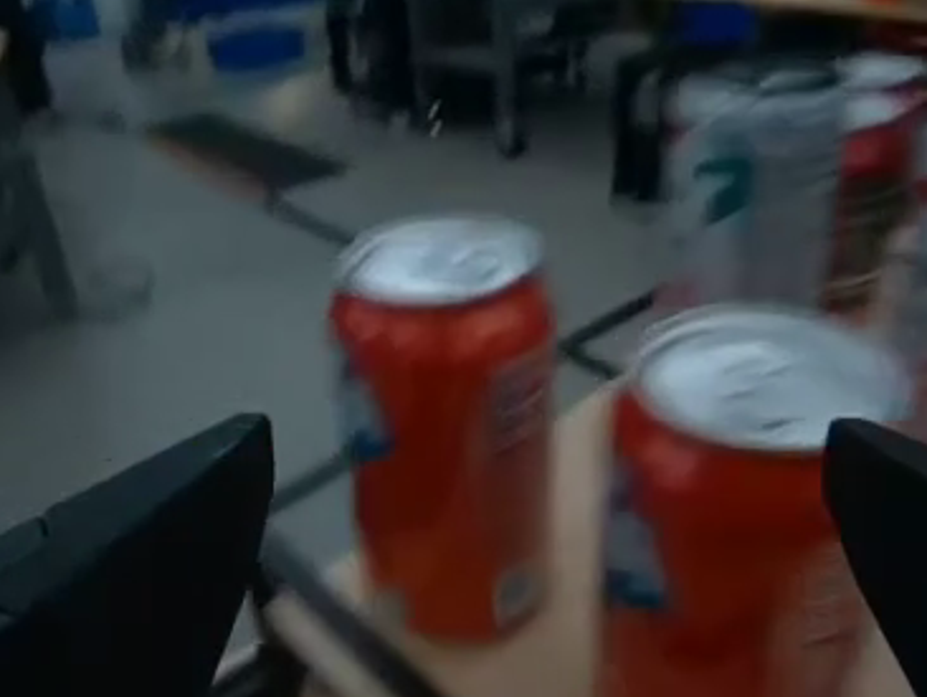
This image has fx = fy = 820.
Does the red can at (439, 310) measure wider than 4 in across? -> Nope
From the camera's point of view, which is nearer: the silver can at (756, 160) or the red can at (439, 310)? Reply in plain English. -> Between the silver can at (756, 160) and the red can at (439, 310), the one more in the foreground is the red can.
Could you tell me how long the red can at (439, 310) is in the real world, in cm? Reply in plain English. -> The actual length of the red can at (439, 310) is close to 13 cm.
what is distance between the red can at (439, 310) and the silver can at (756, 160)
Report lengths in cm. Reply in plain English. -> Going straight from the red can at (439, 310) to the silver can at (756, 160) covers 12 cm.
